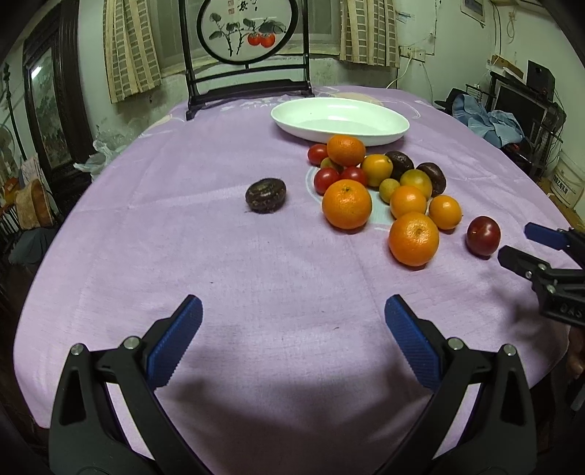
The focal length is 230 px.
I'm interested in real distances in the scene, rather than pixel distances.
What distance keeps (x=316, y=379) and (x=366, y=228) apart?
0.445ft

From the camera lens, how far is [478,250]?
0.510 feet

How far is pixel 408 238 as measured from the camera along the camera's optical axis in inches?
5.97

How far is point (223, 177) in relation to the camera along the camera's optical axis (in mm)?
269

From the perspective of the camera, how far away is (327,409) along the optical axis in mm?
94

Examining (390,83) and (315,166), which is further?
(390,83)

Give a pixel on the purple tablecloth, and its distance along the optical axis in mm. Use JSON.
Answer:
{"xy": [219, 278], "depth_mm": 165}

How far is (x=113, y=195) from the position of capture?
0.256 m

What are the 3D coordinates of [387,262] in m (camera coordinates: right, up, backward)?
(0.077, -0.024, -0.169)

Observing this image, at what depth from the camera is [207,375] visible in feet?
0.361

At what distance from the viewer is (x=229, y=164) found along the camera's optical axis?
0.953 feet

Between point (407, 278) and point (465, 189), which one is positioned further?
point (465, 189)

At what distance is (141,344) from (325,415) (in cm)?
9.9

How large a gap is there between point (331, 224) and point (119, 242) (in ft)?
0.737

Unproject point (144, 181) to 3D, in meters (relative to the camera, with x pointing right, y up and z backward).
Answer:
(-0.219, 0.074, -0.275)

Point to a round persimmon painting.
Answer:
[246,29]

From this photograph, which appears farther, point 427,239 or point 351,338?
point 427,239

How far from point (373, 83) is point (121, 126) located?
157.1cm

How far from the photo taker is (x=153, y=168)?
29.8cm

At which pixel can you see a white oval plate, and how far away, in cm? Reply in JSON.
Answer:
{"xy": [340, 119], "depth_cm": 41.0}
